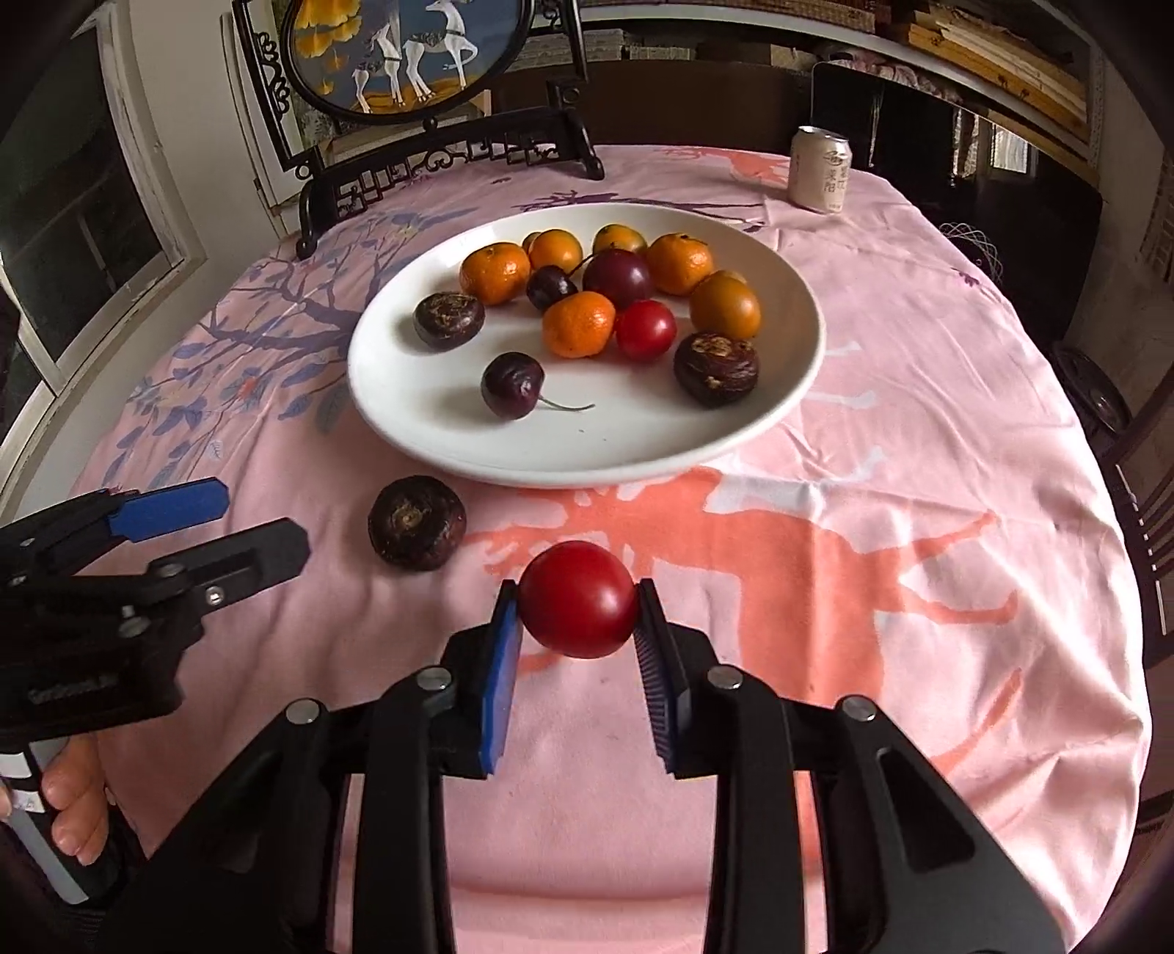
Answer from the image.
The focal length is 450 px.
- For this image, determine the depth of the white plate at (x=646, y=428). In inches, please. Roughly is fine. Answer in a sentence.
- From where the picture was taken, the white plate at (x=646, y=428) is about 8 inches away.
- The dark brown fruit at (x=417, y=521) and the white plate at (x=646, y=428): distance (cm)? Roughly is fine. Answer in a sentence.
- In the real scene, the dark brown fruit at (x=417, y=521) and the white plate at (x=646, y=428) are separated by 10 centimeters, point to point.
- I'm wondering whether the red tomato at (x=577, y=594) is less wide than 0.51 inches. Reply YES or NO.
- NO.
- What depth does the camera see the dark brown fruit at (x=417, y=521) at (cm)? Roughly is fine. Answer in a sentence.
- The estimated depth of the dark brown fruit at (x=417, y=521) from the camera is 17 centimeters.
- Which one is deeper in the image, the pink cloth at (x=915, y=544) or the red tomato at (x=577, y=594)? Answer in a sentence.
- Seen from the camera, of the red tomato at (x=577, y=594) and the pink cloth at (x=915, y=544) the further one is the pink cloth.
